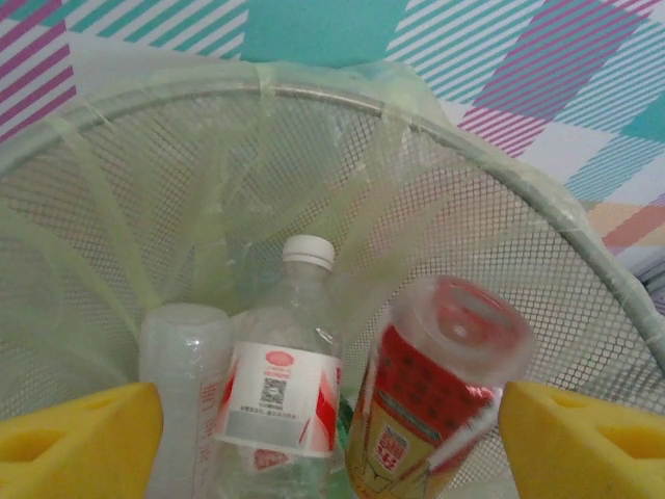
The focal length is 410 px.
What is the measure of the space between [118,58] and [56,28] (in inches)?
1.15

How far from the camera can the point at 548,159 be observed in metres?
0.383

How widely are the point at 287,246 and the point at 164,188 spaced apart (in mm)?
85

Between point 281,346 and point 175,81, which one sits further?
point 281,346

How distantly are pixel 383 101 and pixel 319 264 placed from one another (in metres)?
0.095

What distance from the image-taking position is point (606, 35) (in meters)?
0.281

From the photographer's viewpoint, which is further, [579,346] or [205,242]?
[205,242]

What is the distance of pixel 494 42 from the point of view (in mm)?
265

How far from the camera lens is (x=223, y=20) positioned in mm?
217

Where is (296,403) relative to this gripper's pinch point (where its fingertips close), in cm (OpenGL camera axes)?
(-1.5, -4.0, -10.6)

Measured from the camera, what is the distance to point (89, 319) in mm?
168

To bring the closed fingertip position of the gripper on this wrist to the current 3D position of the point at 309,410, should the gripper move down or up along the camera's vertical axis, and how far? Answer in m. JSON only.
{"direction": "down", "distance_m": 0.043}

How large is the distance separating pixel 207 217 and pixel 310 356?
0.293 feet

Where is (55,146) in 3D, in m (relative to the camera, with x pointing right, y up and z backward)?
(-0.085, 0.033, -0.126)

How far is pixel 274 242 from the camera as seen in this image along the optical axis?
0.825 ft

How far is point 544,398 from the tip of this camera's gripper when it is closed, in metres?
0.044

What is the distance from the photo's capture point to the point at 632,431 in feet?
0.228

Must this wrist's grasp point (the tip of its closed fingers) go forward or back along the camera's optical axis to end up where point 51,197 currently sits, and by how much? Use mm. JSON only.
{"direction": "forward", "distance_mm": 35}

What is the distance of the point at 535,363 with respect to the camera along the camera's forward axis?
214mm

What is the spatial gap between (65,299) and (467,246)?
7.57 inches

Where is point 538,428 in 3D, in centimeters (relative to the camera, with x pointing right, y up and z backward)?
(4.1, -3.4, -7.7)

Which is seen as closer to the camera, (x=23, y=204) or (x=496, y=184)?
(x=23, y=204)

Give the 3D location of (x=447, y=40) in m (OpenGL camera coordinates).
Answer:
(0.076, 0.133, -0.256)

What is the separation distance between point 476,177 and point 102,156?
0.169 m

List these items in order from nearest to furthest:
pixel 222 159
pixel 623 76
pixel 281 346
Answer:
pixel 222 159 < pixel 281 346 < pixel 623 76

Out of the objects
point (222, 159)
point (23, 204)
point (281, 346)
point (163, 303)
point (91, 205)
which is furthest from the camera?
point (163, 303)

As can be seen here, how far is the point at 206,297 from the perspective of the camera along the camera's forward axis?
0.267 m
